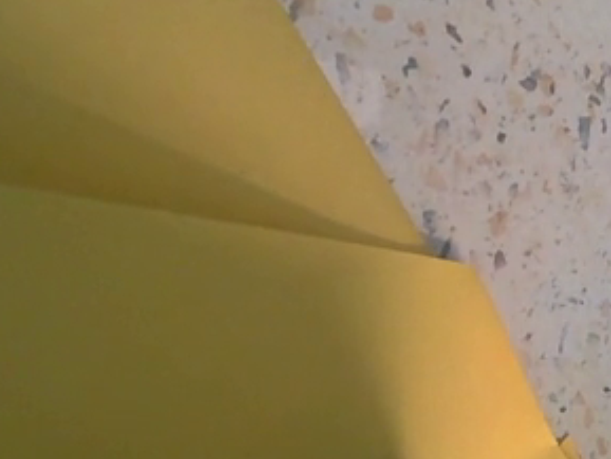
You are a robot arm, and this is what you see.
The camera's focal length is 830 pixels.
**Question:** What depth does the camera see the creased paper at (51, 331) at in cm? Format: JSON
**Answer:** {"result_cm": 6.9}

**Question:** Camera-to-point at (9, 280) range in cm? Format: JSON
**Answer:** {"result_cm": 6.7}

**Question:** How much distance separates the camera from the point at (459, 39) in cm? Format: JSON
**Answer:** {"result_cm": 9.5}

**Question:** What's the camera's distance to the point at (146, 166) in cm? Format: JSON
**Answer:** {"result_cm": 7.3}

**Question:** Distance, the point at (9, 280) to the creased paper at (51, 331) in cm? Format: JSON
**Answer:** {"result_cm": 0.5}

**Question:** If I'm looking through this camera, how far away is the point at (578, 360) in cm? Format: JSON
**Answer:** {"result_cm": 11.0}

